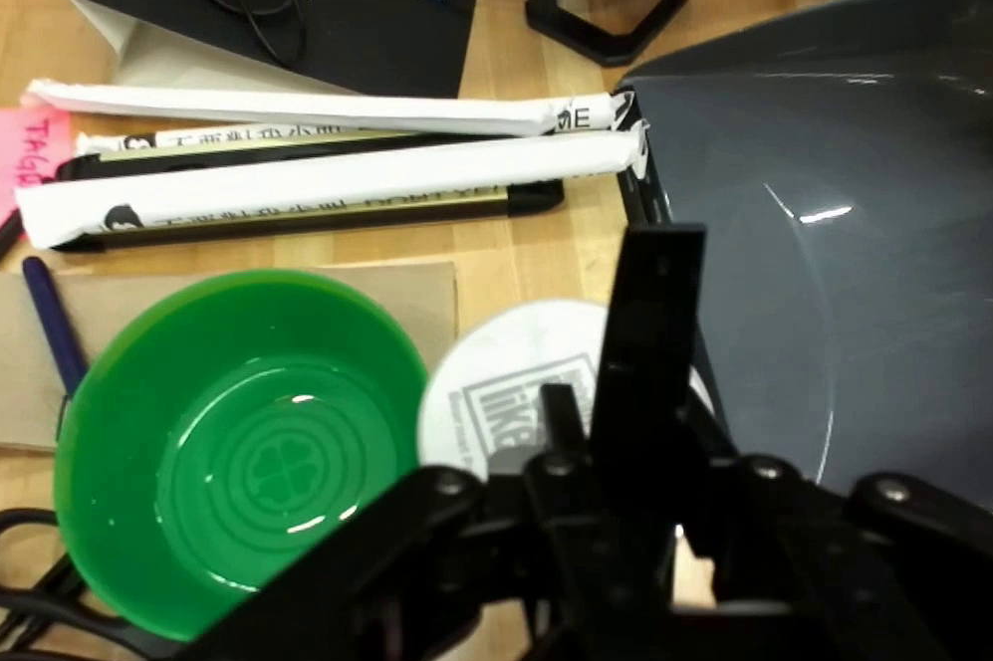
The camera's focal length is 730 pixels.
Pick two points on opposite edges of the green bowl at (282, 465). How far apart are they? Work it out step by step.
True size ~ 11.9 cm
Opposite edges: (69, 554), (382, 309)
Size in the image = sqrt((382 - 69)**2 + (554 - 309)**2) = 397 px
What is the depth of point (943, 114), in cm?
33.0
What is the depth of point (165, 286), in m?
0.313
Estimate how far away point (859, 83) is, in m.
0.337
